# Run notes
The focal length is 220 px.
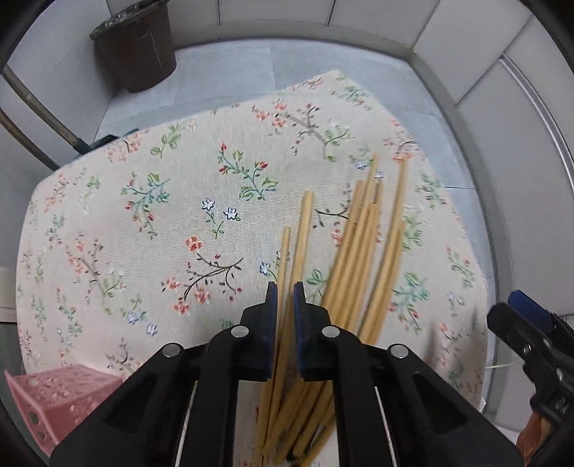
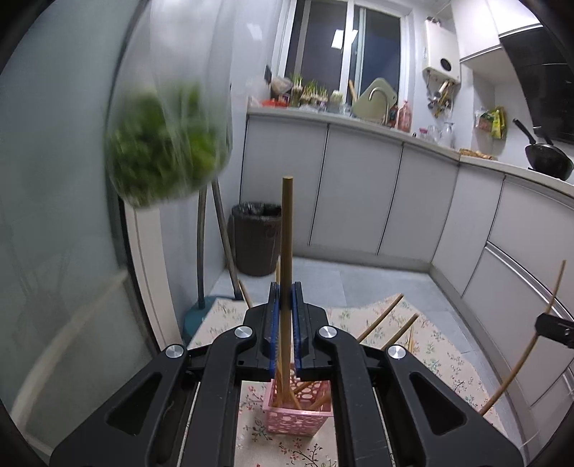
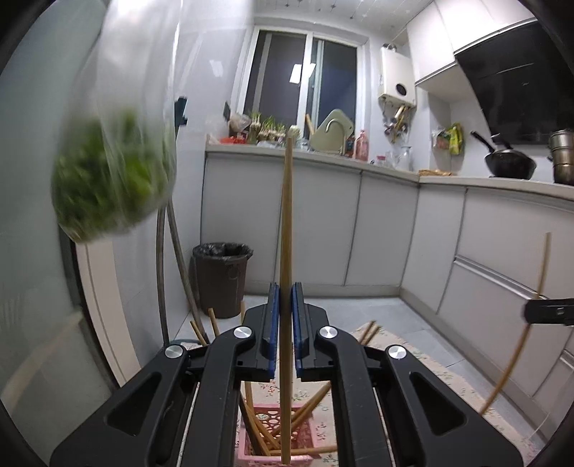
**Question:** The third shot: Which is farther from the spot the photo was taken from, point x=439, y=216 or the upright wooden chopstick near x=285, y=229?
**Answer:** Point x=439, y=216, by depth.

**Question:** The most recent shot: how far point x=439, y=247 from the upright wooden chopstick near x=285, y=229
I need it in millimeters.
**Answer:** approx 1123 mm

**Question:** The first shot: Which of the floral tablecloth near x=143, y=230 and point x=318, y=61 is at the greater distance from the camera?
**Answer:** Farther: point x=318, y=61

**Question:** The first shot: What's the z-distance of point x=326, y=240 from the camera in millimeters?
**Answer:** Close to 155 mm.

